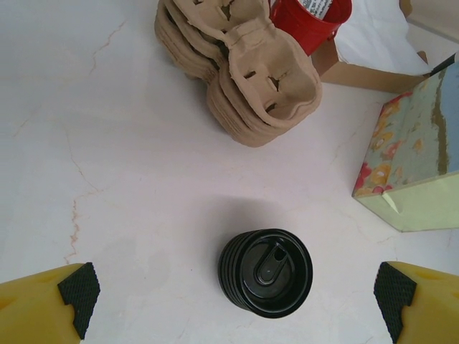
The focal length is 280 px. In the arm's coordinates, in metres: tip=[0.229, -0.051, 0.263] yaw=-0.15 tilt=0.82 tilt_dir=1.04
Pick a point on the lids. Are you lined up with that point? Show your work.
Lids: at (265, 272)
Where the gripper would land if lowered vertically: (153, 263)
Offset right in the picture ≈ 0.118 m
Offset up in the picture ≈ -0.011 m
Picture right, in the arm's axes = (cos(yaw), sin(yaw)) = (cos(-0.15), sin(-0.15)) = (0.989, -0.149)
Picture up, in the arm's axes = (-sin(yaw), cos(yaw)) = (0.149, 0.989)
Move = offset right × picture right + offset up × picture up = 0.118 × (0.989, -0.149) + (-0.011) × (0.149, 0.989) = (0.115, -0.028) m
Target = tip + move = (0.229, -0.051) + (0.115, -0.028) = (0.344, -0.079) m
Distance to move = √(0.115² + (-0.028)²) = 0.118 m
Lined up (within 0.02 m)? 0.118 ≥ 0.02, so no
